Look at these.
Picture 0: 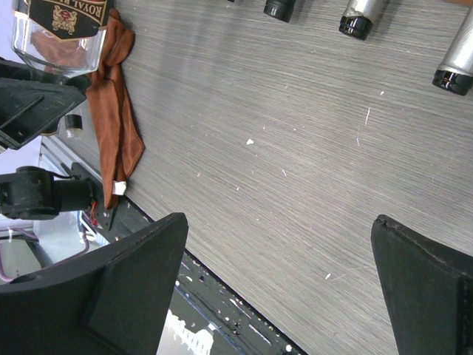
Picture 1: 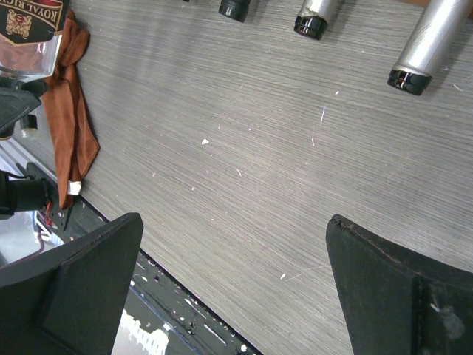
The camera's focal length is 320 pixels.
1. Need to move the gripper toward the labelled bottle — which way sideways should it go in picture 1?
left
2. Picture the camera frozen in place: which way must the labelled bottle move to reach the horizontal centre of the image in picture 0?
right
